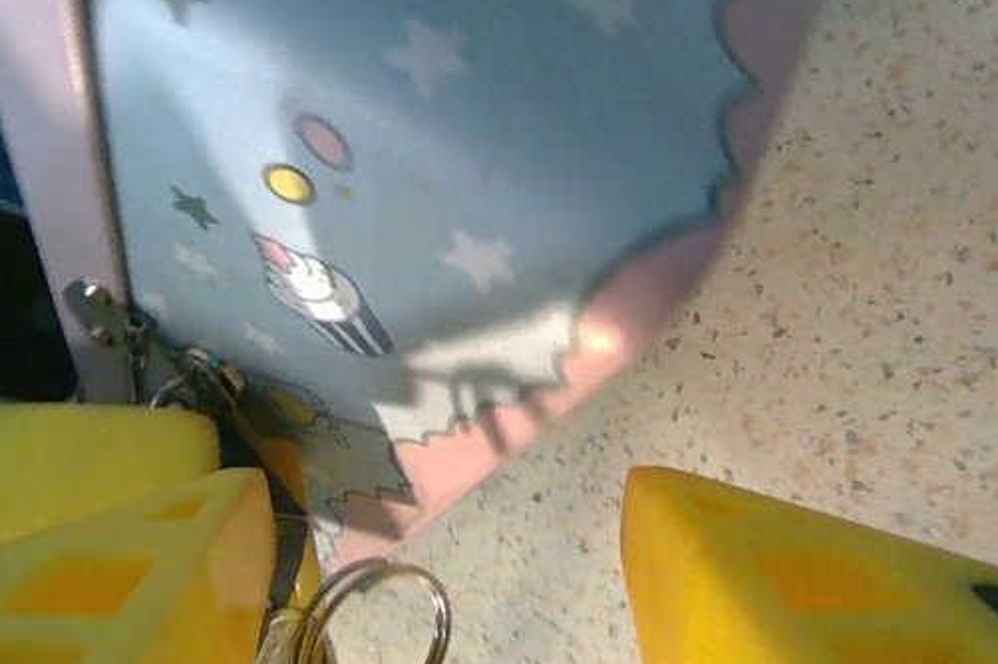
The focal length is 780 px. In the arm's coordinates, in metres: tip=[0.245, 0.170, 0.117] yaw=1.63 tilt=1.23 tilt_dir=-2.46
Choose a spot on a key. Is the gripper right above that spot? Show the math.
Key: pixel (283, 653)
Spot straight below the gripper: (940, 519)
Offset right in the image ~ -0.038 m
Offset up in the image ~ -0.019 m
Image right, in the arm's axes = (cos(yaw), sin(yaw)) = (cos(1.63), sin(1.63)) = (-0.059, 0.998)
Image up, in the arm's axes = (-sin(yaw), cos(yaw)) = (-0.998, -0.059)
Move = offset right * image right + offset up * image up = -0.038 * (-0.059, 0.998) + (-0.019) * (-0.998, -0.059) = (0.021, -0.037) m
New position = tip + move = (0.245, 0.170) + (0.021, -0.037) = (0.266, 0.133) m
Distance to move = sqrt(0.021**2 + (-0.037)**2) = 0.043 m
Lined up (within 0.02 m)? 0.043 >= 0.02, so no
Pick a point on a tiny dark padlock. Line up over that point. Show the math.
Tiny dark padlock: pixel (285, 563)
Spot straight below the gripper: (940, 519)
Offset right in the image ~ -0.024 m
Offset up in the image ~ -0.007 m
Image right, in the arm's axes = (cos(yaw), sin(yaw)) = (cos(1.63), sin(1.63)) = (-0.059, 0.998)
Image up, in the arm's axes = (-sin(yaw), cos(yaw)) = (-0.998, -0.059)
Move = offset right * image right + offset up * image up = -0.024 * (-0.059, 0.998) + (-0.007) * (-0.998, -0.059) = (0.008, -0.024) m
New position = tip + move = (0.245, 0.170) + (0.008, -0.024) = (0.253, 0.146) m
Distance to move = sqrt(0.008**2 + (-0.024)**2) = 0.025 m
Lined up already (within 0.02 m)? 0.025 >= 0.02, so no
